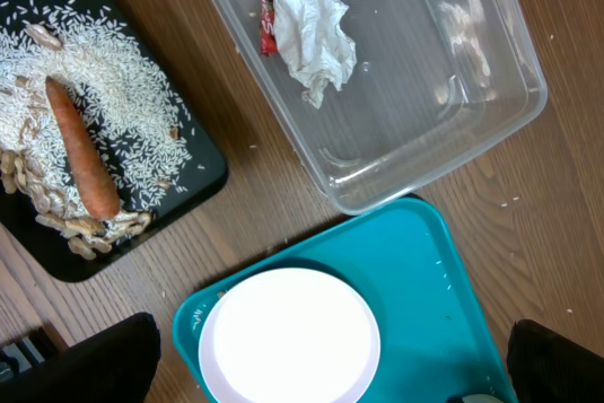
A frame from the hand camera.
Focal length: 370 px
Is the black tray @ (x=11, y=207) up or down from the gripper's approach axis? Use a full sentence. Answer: In the tool frame, pointing straight at the black tray @ (x=11, y=207) requires the gripper to move down.
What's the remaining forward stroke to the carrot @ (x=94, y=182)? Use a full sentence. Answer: For the fingertips to be even with the carrot @ (x=94, y=182), the arm must advance 22.3cm.
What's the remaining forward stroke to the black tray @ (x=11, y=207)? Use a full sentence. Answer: For the fingertips to be even with the black tray @ (x=11, y=207), the arm must advance 21.1cm.
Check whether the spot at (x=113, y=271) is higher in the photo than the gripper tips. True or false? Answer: True.
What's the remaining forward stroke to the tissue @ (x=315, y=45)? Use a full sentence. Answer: For the fingertips to be even with the tissue @ (x=315, y=45), the arm must advance 25.4cm.
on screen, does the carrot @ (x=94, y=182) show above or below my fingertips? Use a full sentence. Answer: The carrot @ (x=94, y=182) appears above the fingertips in the image.
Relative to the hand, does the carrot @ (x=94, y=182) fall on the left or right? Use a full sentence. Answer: To bring the tool in line with the carrot @ (x=94, y=182), nudge it left.
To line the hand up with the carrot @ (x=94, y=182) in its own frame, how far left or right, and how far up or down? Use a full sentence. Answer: The in-plane displacement from the gripper axis to the carrot @ (x=94, y=182) amounts to 21.1cm to the left and 5.0cm down.
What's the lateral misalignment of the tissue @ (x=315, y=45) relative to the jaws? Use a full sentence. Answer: The lateral offset of the tissue @ (x=315, y=45) from the gripper fingertips is 1.6cm to the left.
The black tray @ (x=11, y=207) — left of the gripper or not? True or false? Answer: True.
